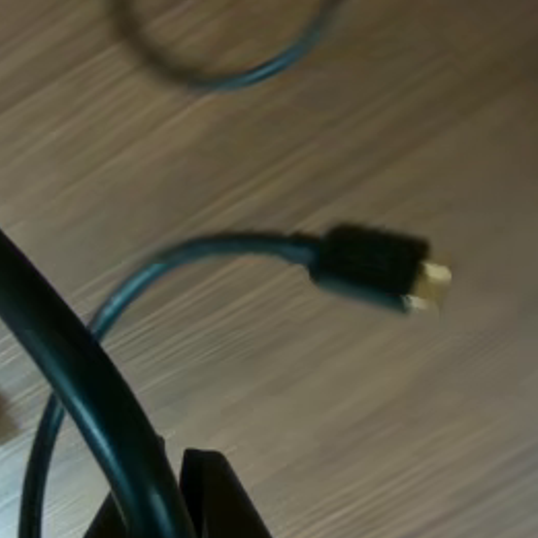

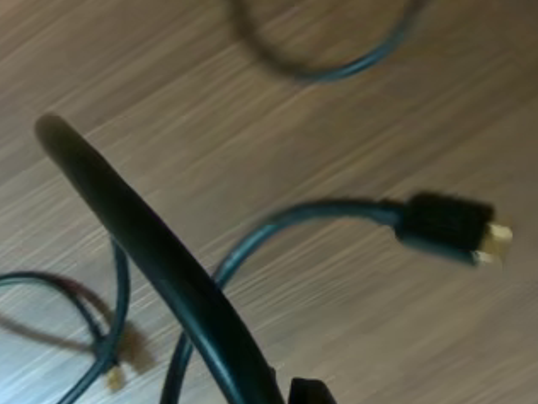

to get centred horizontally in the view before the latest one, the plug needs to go left.
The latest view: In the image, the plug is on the right.
